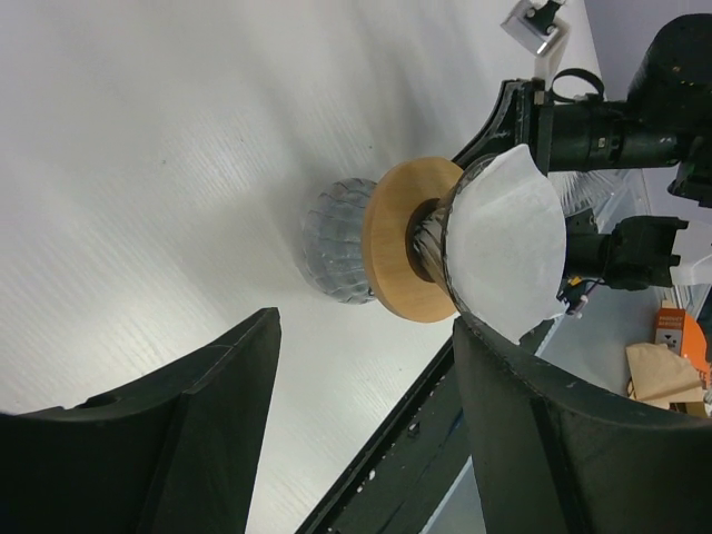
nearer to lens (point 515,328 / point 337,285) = point 515,328
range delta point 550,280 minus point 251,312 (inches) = -4
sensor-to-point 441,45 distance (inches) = 18
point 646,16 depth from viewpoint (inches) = 25
